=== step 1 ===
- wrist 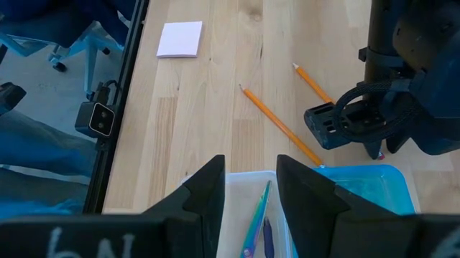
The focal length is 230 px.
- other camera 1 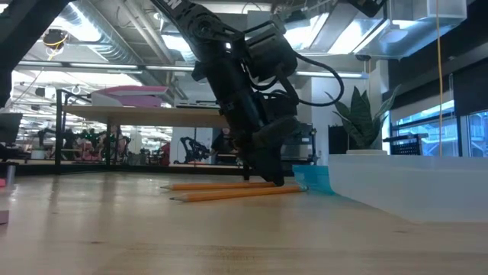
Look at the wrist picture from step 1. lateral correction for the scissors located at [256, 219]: Right by 1.0 inches
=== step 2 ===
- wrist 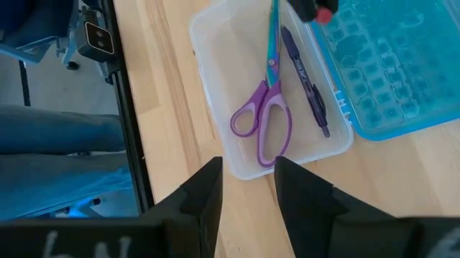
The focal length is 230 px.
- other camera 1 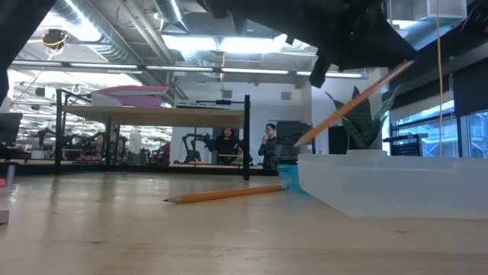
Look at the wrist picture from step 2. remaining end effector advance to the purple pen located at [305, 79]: 6.6 inches
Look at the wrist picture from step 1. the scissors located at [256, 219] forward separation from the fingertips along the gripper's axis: 5.6 inches
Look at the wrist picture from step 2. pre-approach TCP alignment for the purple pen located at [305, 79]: Right by 3.0 inches, up by 0.6 inches
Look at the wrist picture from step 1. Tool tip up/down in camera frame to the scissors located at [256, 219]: Down
